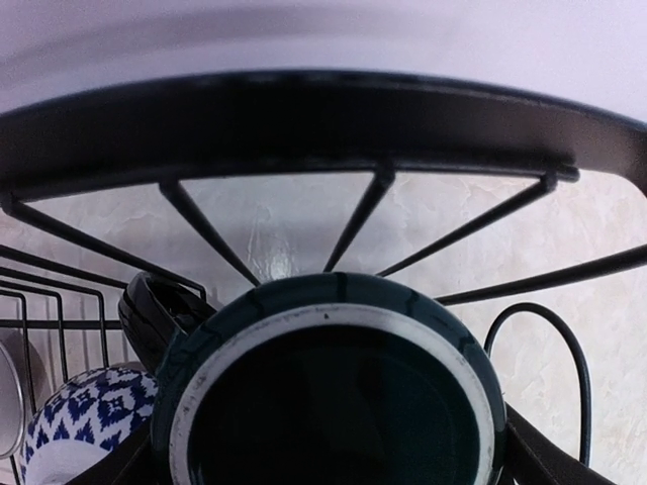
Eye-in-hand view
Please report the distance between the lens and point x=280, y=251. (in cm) About 18.3 cm
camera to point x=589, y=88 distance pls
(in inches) About 6.7 in
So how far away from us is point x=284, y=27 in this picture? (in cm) About 12.8 cm
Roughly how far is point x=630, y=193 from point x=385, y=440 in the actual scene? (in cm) About 30.0 cm
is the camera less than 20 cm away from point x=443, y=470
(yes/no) Yes
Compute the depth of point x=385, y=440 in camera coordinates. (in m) About 0.066 m
